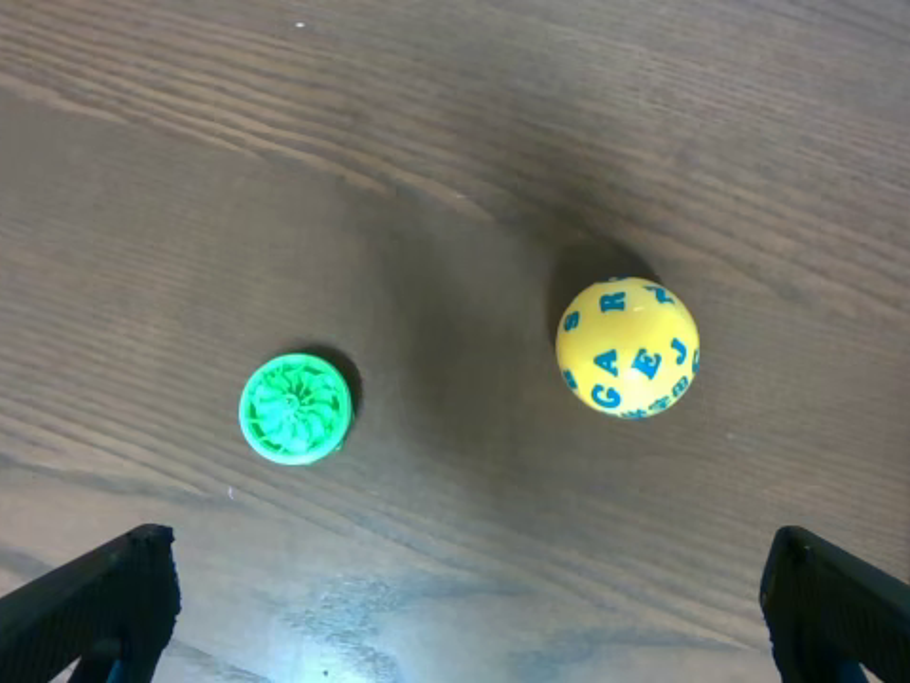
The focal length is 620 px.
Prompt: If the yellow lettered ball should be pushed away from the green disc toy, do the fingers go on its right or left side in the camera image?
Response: Left

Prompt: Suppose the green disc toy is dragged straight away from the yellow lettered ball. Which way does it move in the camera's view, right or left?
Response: Left

